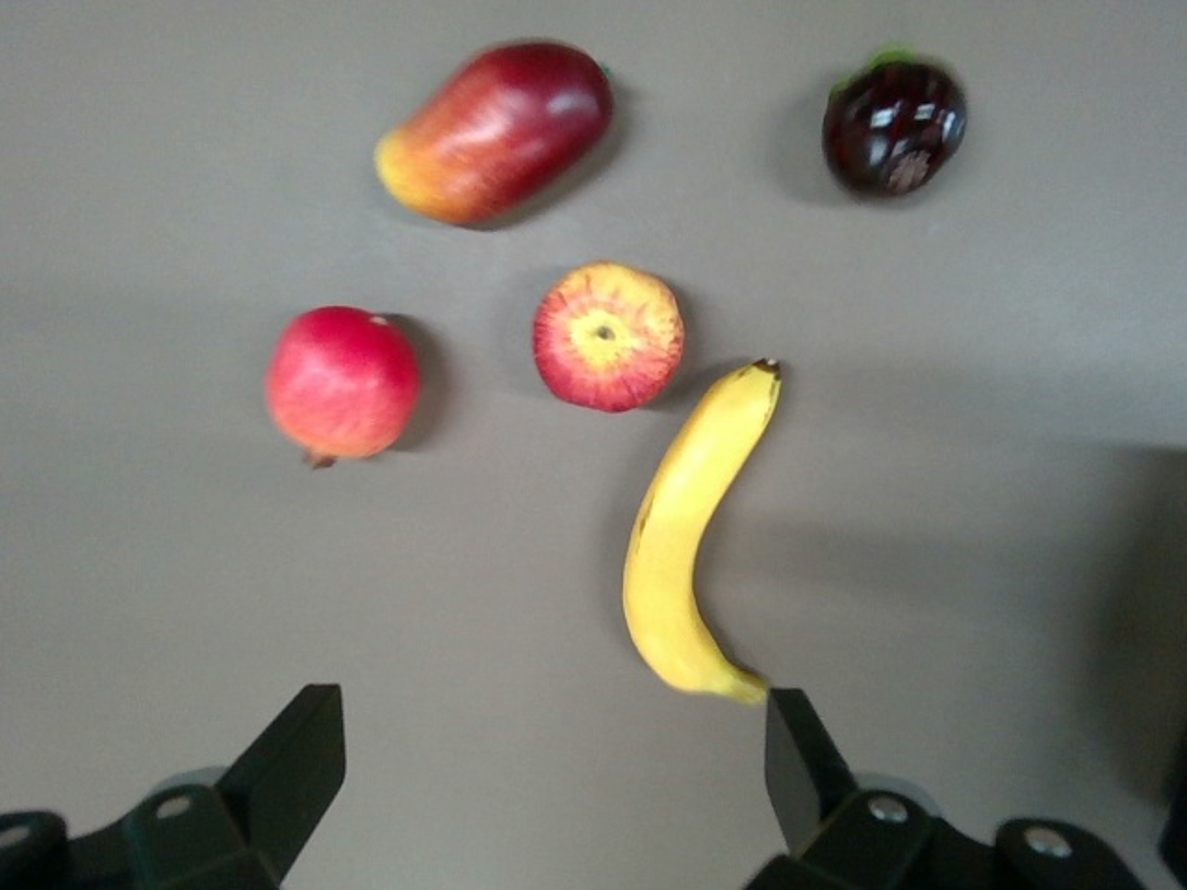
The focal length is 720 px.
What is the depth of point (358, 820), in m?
0.478
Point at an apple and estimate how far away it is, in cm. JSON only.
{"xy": [607, 329], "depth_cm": 33.0}
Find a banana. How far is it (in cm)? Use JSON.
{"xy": [701, 462], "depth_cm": 36.3}
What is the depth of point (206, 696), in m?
0.478
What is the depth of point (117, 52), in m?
0.406
